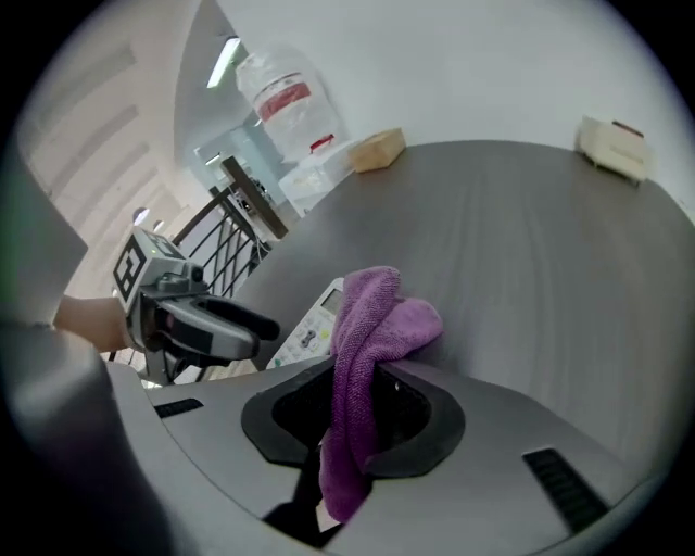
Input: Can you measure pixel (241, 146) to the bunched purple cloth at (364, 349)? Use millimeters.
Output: 4822
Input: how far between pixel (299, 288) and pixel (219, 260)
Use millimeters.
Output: 2713
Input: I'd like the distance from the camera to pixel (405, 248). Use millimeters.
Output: 205
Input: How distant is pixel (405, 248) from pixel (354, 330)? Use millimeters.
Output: 143
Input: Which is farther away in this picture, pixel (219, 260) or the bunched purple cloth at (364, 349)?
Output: pixel (219, 260)
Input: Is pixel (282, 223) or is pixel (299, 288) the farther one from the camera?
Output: pixel (282, 223)
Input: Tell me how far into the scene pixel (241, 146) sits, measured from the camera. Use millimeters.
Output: 2762
